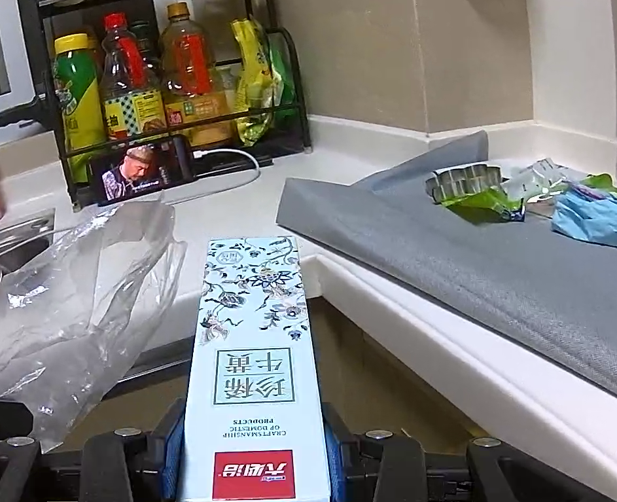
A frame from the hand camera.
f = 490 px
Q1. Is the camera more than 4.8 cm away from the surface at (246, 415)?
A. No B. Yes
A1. B

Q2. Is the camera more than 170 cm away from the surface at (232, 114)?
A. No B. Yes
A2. A

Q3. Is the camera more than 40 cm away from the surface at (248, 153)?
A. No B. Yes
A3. B

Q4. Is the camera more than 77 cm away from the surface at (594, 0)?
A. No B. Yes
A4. A

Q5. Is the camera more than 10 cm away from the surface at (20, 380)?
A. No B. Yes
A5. B

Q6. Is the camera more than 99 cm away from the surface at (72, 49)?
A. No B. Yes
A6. A

